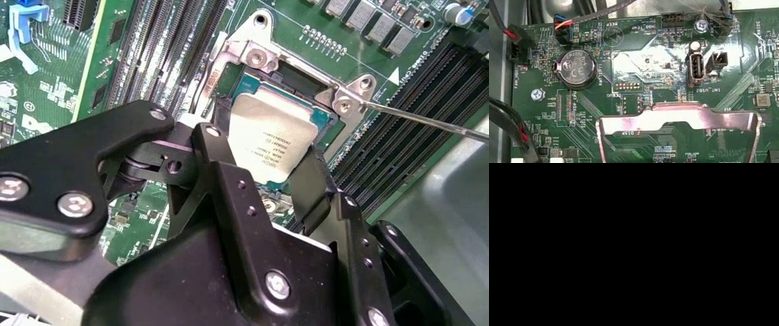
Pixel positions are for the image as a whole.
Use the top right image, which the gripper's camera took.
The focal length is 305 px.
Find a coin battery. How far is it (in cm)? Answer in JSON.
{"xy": [577, 67], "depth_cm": 16.9}
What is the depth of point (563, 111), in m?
0.172
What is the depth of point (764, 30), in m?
0.167
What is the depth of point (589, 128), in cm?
17.0
